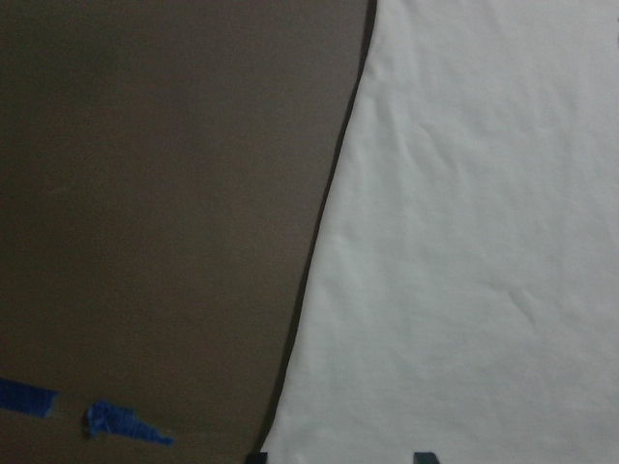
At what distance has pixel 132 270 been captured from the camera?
0.179m

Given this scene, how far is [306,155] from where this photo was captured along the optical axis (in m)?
0.202

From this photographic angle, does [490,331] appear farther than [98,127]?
Yes

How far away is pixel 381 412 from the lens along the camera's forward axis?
19.4 centimetres

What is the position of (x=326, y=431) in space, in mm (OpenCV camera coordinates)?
(7, 82, 187)

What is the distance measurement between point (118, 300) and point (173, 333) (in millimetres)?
25

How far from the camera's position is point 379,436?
19.2 cm

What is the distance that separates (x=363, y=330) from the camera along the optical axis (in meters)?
0.196

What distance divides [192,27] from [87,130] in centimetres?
6.4

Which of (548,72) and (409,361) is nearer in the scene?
(409,361)

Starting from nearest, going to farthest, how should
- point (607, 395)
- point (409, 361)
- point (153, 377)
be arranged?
point (153, 377)
point (409, 361)
point (607, 395)

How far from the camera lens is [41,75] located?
18.0cm

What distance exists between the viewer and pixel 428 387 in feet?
0.655

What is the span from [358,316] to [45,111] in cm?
15.3

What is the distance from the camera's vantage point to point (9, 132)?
17.5cm

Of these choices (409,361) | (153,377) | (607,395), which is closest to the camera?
(153,377)

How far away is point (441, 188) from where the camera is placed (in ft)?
0.702

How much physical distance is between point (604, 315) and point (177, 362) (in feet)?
0.675

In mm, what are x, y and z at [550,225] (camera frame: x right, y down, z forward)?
(120, -4, 225)

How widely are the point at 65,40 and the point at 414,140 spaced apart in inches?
6.17

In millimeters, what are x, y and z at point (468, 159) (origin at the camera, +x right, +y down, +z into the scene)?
(77, -36, 219)

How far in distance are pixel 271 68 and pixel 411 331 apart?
134 millimetres

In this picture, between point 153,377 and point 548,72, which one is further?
point 548,72
